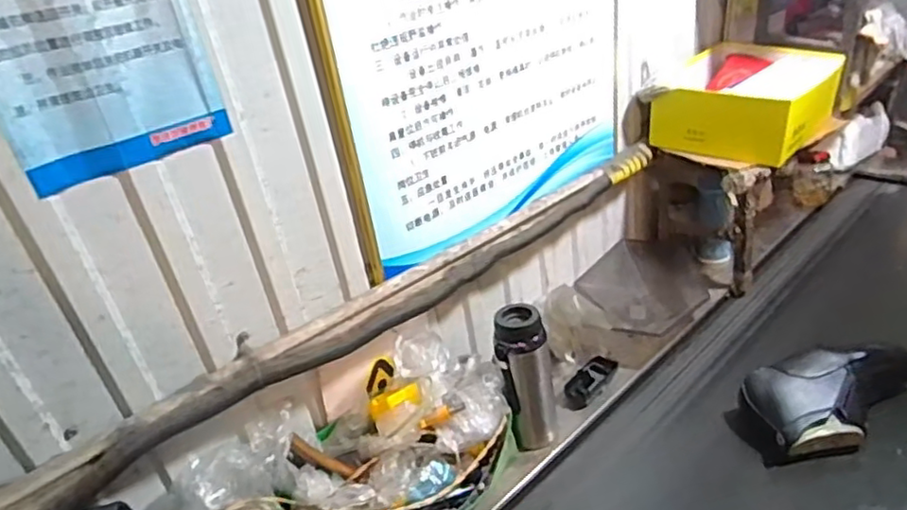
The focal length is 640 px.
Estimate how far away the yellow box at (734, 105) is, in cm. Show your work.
Edge pixels: (648, 99), (834, 114)
Physical size: about 37.8 cm
Size in pixels = sqrt((834 - 648)^2 + (114 - 99)^2) = 187 px
Depth = focal length * physical size / size in pixels = 640 * 37.8 / 187 = 129.4 cm
